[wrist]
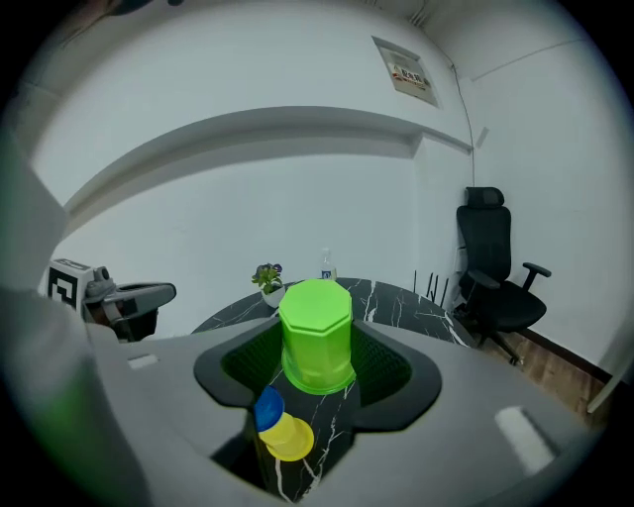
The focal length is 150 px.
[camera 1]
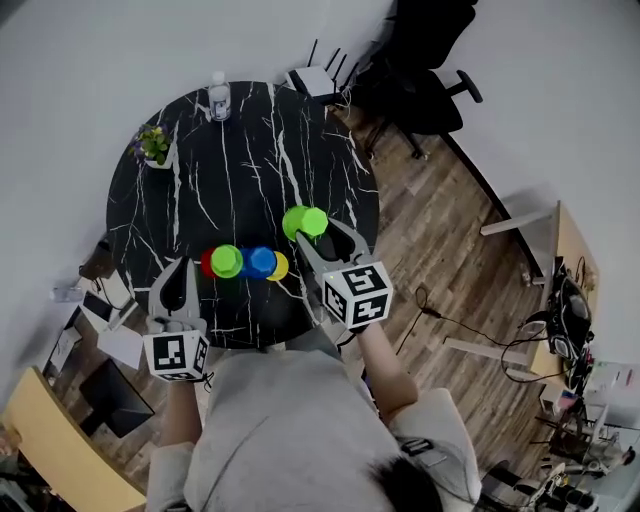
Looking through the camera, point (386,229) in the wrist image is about 0.828 m away.
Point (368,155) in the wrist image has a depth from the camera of 0.717 m.
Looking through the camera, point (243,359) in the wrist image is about 0.062 m away.
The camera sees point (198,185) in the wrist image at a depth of 0.560 m.
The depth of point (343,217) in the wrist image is 0.753 m.
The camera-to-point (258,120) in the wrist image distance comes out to 0.499 m.
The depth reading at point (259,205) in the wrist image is 0.649 m.
